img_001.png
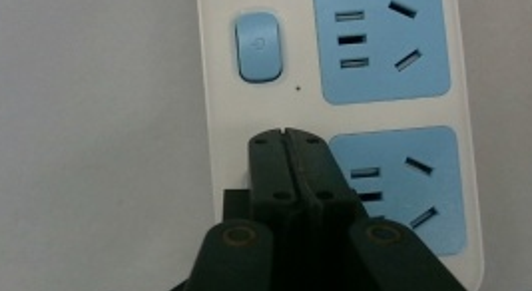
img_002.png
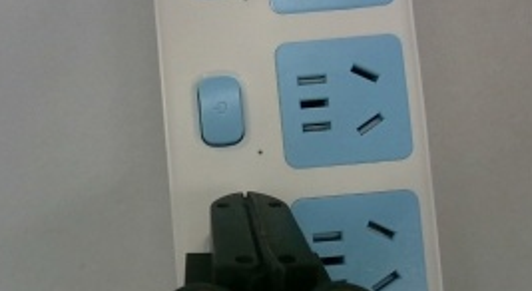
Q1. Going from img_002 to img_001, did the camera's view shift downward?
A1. yes

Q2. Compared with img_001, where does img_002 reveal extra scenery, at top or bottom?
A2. top

